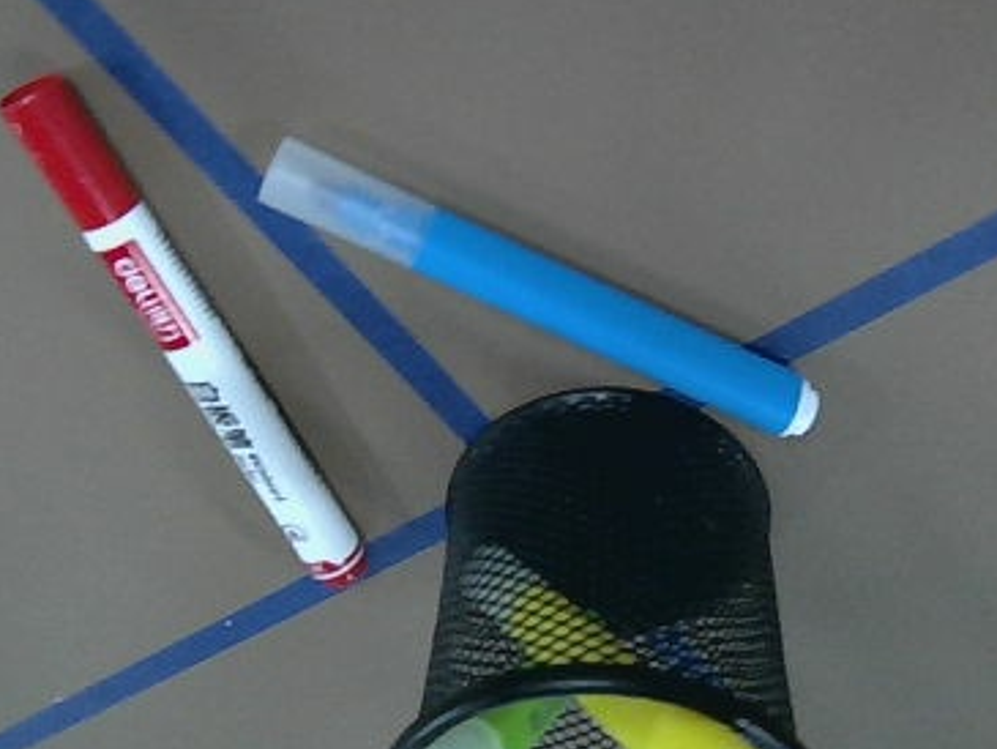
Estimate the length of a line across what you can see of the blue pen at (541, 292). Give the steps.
Real size ≈ 13.2 cm
Opposite edges: (269, 167), (812, 417)
Size in pixels = √((812 − 269)² + (417 − 167)²) = 598 px
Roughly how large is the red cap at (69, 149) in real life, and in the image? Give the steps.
Real size ≈ 3.1 cm
Opposite edges: (27, 85), (114, 216)
Size in pixels = √((114 − 27)² + (216 − 85)²) = 157 px
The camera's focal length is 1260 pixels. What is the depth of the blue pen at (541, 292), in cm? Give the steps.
Distance from the camera = focal length × real size ÷ size in pixels = 1260 × 13.2 ÷ 598 = 27.8 cm
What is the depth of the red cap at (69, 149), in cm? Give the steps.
Distance from the camera = focal length × real size ÷ size in pixels = 1260 × 3.1 ÷ 157 = 24.9 cm
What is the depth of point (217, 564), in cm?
34.7
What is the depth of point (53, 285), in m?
0.298
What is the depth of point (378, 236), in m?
0.269
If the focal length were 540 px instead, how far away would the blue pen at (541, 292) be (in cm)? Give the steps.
Distance from the camera = focal length × real size ÷ size in pixels = 540 × 13.2 ÷ 598 = 11.9 cm
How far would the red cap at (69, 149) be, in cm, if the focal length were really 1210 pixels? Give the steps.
Distance from the camera = focal length × real size ÷ size in pixels = 1210 × 3.1 ÷ 157 = 23.9 cm
